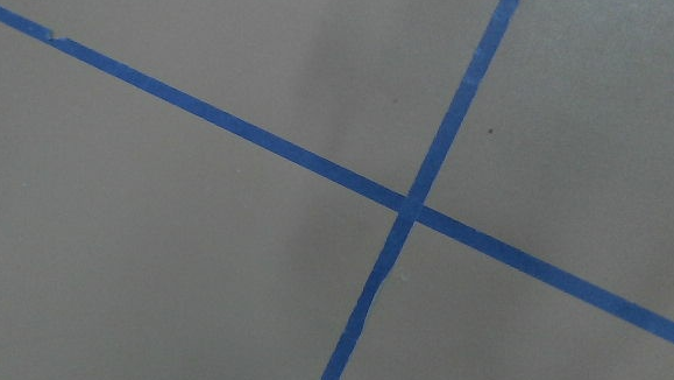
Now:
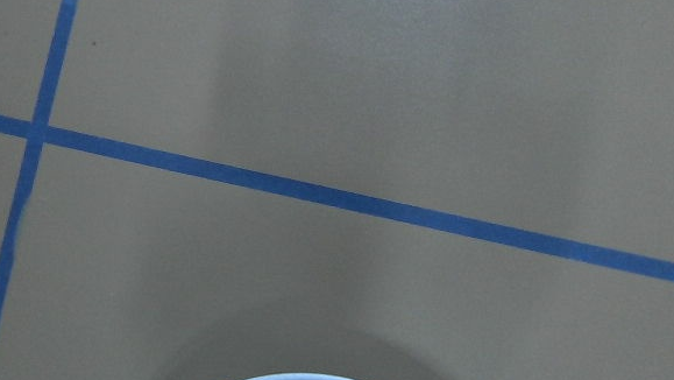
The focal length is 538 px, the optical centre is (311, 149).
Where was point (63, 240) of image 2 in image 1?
[417, 324]
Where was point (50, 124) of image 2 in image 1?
[426, 203]
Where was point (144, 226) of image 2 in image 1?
[509, 334]
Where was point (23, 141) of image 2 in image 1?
[395, 214]
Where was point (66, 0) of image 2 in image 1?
[468, 79]
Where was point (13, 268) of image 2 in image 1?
[360, 338]
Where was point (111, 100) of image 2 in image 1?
[497, 194]
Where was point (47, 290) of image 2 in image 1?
[391, 369]
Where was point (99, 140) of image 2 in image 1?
[476, 233]
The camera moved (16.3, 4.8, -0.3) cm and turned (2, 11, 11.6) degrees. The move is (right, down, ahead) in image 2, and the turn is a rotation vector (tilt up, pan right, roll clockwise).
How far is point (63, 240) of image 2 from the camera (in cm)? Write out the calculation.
In image 1: (417, 324)
Lens distortion: small
Without the rotation = (417, 324) rotated by (-2, -11, -11.6) degrees = (348, 326)
Parallax in x = 348 − 63 = 285 px
Pixels from centre = 348 − 311 = 37 px
Depth = (focal length × move right − pixels from centre × move ahead) ÷ parallax = (538 × 16.3 − 37 × (-0.3)) ÷ 285 = (8769.4 − (-11.1)) ÷ 285 = 8780.5 ÷ 285 = 30.8 cm
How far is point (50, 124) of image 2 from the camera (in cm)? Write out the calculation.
In image 1: (426, 203)
Lens distortion: small
Without the rotation = (426, 203) rotated by (-2, -11, -11.6) degrees = (332, 207)
Parallax in x = 332 − 50 = 282 px
Pixels from centre = 332 − 311 = 21 px
Depth = (focal length × move right − pixels from centre × move ahead) ÷ parallax = (538 × 16.3 − 21 × (-0.3)) ÷ 282 = (8769.4 − (-6.3)) ÷ 282 = 8775.7 ÷ 282 = 31.1 cm
